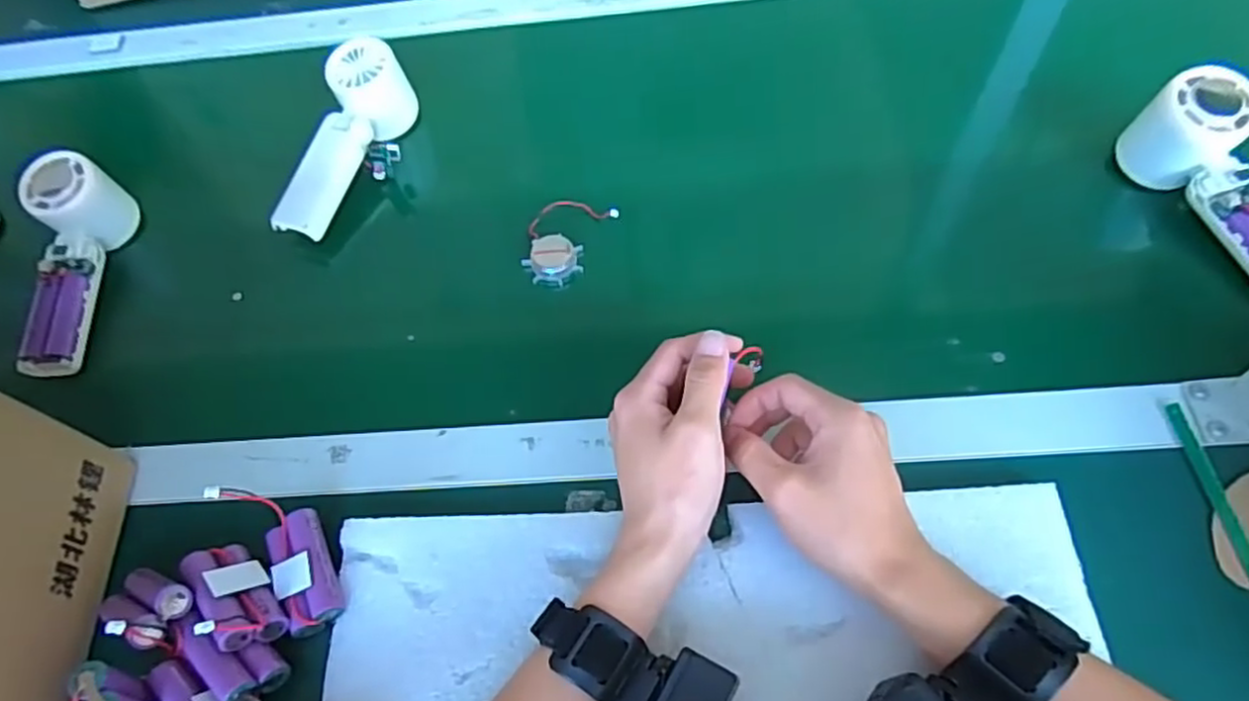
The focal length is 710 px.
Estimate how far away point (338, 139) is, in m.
0.532
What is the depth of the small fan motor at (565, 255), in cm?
52.0
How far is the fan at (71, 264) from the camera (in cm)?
53.2
